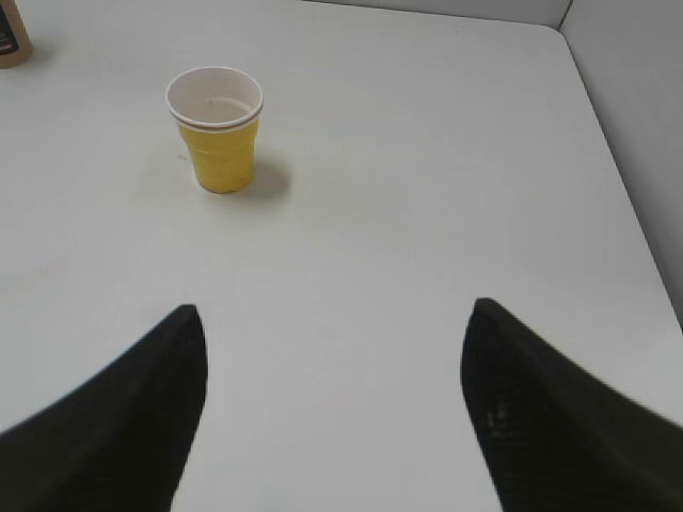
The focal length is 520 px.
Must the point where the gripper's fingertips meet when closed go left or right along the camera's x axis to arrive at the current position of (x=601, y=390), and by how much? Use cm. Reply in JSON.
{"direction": "right", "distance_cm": 4.2}

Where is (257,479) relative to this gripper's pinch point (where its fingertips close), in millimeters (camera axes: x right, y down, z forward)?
(-49, 116, 187)

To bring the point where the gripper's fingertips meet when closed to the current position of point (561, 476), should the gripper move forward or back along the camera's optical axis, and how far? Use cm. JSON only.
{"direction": "back", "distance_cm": 4.2}

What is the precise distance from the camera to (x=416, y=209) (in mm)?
434

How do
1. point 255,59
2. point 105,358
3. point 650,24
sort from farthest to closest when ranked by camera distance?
point 255,59 → point 650,24 → point 105,358

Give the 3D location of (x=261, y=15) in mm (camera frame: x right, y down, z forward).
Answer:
(-90, -242, 577)

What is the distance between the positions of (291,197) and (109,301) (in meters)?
0.16

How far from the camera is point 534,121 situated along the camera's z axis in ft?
1.66

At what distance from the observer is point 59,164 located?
43.7 centimetres

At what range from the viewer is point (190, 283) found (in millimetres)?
380

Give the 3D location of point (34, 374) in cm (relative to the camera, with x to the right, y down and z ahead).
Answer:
(-19.6, 8.8, 33.5)

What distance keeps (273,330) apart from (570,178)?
292mm

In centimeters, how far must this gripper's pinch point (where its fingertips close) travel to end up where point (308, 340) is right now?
24.5

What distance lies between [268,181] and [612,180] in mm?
301

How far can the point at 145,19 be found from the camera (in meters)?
0.56

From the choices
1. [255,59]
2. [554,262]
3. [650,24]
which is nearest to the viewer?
[554,262]

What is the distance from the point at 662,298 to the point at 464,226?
154mm

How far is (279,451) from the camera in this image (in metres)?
0.32

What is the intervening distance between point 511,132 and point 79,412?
0.48 metres

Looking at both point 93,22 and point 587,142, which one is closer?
point 587,142

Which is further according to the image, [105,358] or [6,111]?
[6,111]

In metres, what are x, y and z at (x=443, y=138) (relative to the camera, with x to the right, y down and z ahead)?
(0.092, -0.091, 0.485)

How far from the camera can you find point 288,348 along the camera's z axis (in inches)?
14.03

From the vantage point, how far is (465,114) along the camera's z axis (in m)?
0.51

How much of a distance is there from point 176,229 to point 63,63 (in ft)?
0.79

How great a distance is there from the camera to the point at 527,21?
1.982 feet

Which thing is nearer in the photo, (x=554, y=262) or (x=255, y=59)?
(x=554, y=262)
